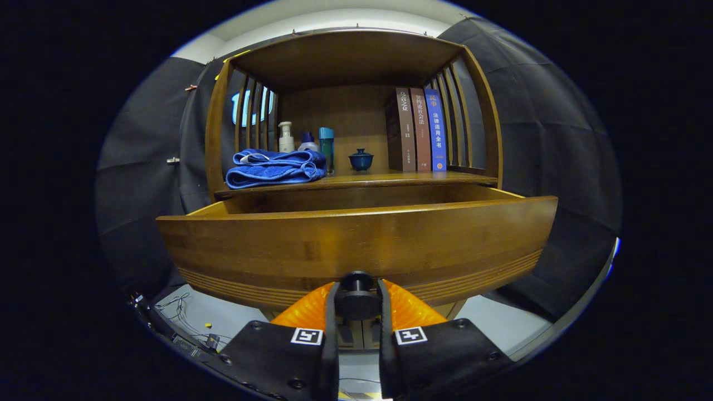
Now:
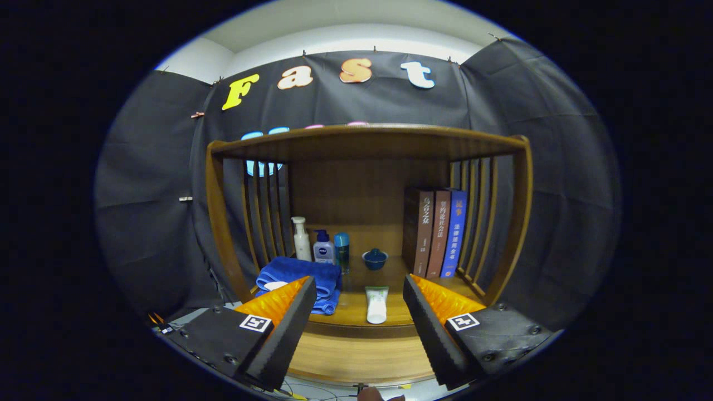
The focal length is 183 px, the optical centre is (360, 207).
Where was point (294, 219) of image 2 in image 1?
[280, 124]
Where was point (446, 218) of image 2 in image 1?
[423, 108]
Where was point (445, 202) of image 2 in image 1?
[419, 96]
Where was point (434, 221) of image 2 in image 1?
[413, 111]
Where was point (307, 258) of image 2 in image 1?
hidden
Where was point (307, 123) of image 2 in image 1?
hidden
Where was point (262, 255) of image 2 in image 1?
hidden
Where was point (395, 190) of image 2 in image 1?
[376, 106]
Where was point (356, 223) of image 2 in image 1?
[341, 136]
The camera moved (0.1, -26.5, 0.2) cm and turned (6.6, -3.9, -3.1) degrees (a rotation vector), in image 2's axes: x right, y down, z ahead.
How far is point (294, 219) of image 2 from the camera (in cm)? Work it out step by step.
In image 1: (280, 124)
Lens distortion: too large to triangulate
Depth by eye ≈ 46.3 cm
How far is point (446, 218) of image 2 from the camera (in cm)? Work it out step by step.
In image 1: (423, 108)
Lens distortion: too large to triangulate
Depth by eye ≈ 40.0 cm
